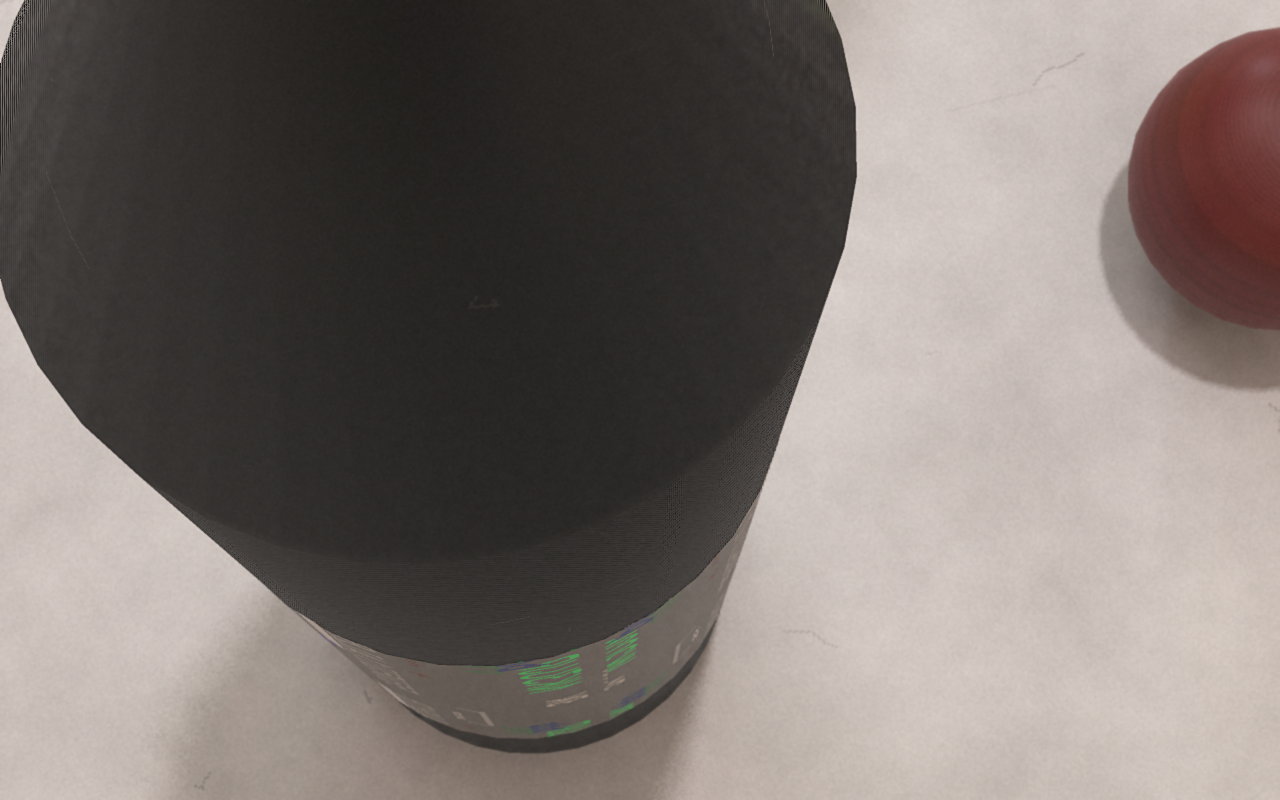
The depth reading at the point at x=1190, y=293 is 0.39 m.
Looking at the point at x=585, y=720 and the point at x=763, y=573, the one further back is the point at x=763, y=573.
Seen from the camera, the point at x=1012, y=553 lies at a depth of 0.40 m.
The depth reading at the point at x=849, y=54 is 0.44 m.
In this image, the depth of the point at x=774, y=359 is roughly 0.17 m.
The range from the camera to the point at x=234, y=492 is 0.16 m.
